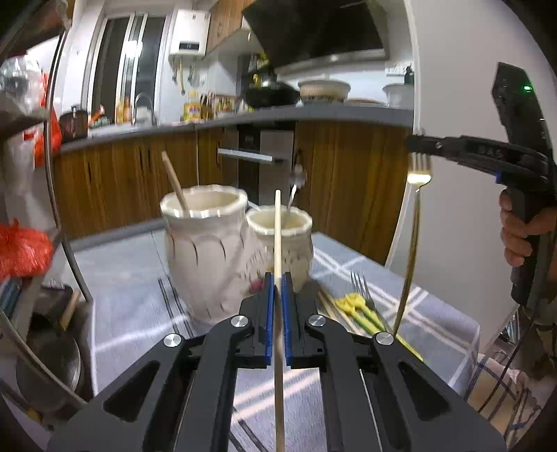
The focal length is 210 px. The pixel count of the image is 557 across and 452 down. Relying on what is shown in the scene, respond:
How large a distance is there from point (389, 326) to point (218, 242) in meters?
0.22

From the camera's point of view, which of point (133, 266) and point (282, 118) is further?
point (133, 266)

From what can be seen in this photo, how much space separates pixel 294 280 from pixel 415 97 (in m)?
0.36

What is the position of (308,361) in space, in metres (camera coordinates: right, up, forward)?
(0.012, -0.048, 0.066)

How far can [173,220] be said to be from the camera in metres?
0.16

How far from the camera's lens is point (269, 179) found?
829 millimetres

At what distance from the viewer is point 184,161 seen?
1.43 meters

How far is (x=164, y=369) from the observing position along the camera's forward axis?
0.05 metres

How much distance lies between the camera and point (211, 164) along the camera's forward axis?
1.29 m

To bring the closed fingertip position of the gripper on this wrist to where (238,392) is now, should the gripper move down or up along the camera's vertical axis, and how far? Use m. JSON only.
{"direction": "down", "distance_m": 0.107}

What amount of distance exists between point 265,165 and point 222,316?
2.317 ft

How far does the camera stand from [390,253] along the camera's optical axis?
383mm

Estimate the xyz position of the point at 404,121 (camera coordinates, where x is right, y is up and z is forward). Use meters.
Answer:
(0.272, 0.226, 0.352)

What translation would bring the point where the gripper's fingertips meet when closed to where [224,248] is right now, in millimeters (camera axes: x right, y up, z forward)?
(-43, 17, 46)

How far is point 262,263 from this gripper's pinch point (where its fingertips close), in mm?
86

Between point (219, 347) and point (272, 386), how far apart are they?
132 millimetres

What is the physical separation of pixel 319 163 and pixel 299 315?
23.10 inches

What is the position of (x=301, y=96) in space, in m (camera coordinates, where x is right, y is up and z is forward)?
(0.116, 0.599, 0.835)

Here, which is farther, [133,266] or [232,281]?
[133,266]

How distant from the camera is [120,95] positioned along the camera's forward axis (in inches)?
51.87

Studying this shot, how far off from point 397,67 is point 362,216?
85.6 cm

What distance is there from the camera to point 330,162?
0.58 meters

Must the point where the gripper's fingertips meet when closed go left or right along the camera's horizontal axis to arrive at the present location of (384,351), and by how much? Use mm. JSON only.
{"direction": "right", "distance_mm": 39}

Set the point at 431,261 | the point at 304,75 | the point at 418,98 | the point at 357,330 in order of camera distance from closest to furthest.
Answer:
the point at 357,330, the point at 418,98, the point at 431,261, the point at 304,75

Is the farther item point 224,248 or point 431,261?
point 431,261

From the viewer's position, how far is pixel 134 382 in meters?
0.04

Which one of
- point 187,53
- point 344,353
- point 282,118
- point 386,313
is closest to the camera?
point 344,353
